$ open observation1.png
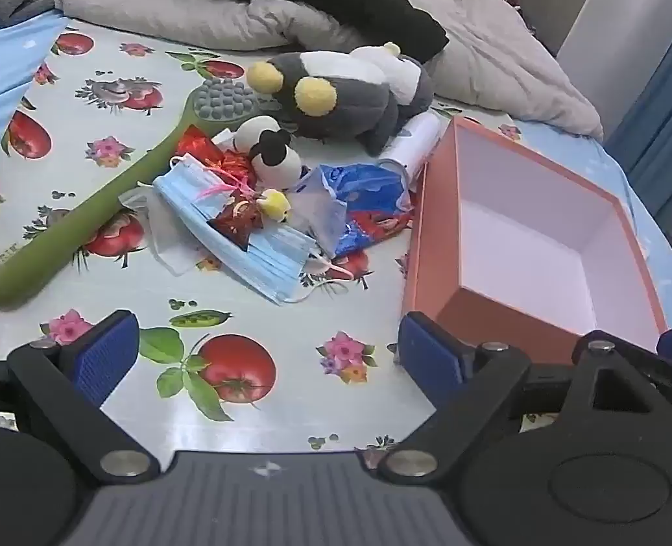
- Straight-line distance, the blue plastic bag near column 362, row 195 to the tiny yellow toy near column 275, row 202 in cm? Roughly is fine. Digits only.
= 12
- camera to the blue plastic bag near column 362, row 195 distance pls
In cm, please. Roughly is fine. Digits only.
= 57
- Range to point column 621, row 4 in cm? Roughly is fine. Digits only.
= 172
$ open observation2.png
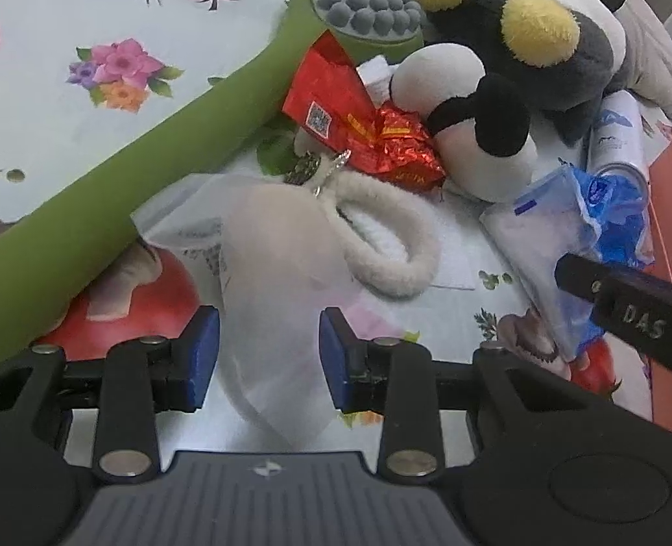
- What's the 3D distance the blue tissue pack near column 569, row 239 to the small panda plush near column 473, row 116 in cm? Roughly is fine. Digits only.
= 9
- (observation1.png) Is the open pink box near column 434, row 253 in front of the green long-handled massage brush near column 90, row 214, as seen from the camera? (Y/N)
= N.
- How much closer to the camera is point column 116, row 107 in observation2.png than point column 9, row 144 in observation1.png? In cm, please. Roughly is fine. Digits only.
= 22
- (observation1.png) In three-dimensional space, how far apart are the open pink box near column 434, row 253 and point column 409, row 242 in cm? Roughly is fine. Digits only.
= 11
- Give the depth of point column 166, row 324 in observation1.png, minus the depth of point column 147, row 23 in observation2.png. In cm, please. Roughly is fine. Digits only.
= 17
